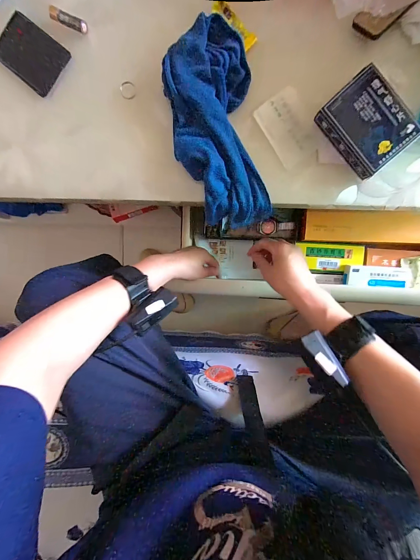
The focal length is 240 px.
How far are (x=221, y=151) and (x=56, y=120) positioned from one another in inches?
9.49

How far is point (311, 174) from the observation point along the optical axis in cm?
31.7

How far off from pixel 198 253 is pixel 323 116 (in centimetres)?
26.2

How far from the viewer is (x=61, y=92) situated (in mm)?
335

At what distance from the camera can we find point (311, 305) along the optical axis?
1.078ft

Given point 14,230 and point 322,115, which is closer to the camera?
point 322,115

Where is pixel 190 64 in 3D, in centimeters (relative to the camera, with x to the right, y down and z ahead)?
(-2.4, -25.9, 29.2)

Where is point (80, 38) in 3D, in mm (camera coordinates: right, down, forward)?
(-172, -321, 323)

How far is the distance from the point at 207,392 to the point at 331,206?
36.2cm

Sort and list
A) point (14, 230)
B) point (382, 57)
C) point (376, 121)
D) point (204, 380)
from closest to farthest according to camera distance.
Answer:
point (376, 121)
point (382, 57)
point (204, 380)
point (14, 230)

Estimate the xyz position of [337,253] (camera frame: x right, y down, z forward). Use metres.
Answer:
(0.261, -0.054, 0.498)

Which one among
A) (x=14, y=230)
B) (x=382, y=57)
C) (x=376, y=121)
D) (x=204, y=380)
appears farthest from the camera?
(x=14, y=230)

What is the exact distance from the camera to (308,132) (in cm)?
31.3

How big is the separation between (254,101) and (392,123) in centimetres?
16.1

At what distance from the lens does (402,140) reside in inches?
10.86

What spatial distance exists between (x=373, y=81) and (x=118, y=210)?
469 mm

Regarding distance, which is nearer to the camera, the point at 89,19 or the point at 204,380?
the point at 89,19

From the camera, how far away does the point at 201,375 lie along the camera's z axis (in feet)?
1.581

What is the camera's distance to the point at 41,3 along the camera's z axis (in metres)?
0.318

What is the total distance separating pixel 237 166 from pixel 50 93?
278 mm

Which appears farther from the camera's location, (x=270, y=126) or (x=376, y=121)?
(x=270, y=126)

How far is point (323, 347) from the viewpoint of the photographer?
0.963 feet

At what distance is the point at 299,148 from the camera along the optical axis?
0.316 metres
